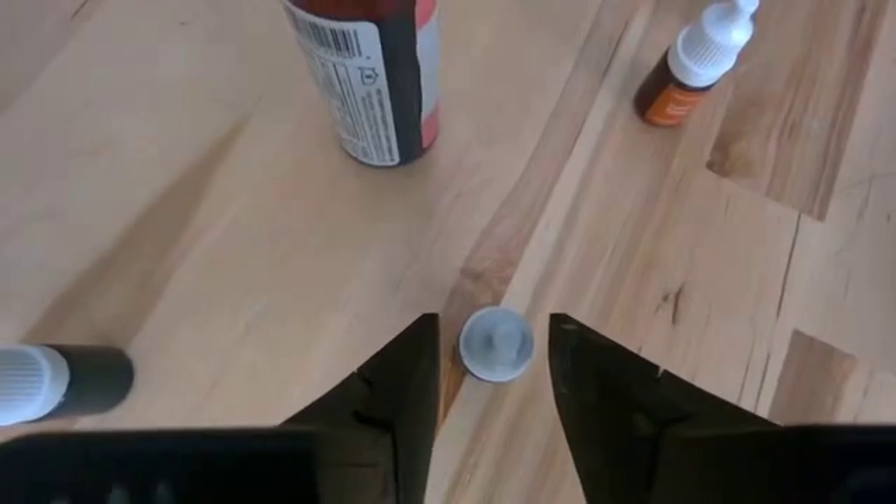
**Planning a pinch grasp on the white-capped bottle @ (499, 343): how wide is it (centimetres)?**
Approximately 2.2 cm.

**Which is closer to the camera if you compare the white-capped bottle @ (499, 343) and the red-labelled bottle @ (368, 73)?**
The red-labelled bottle.

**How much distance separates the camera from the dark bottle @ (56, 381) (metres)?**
Approximately 0.106 m.

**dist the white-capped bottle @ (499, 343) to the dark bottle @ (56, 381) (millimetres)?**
Approximately 110 mm.

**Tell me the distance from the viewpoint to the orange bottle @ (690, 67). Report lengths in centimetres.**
Approximately 13.3 cm.

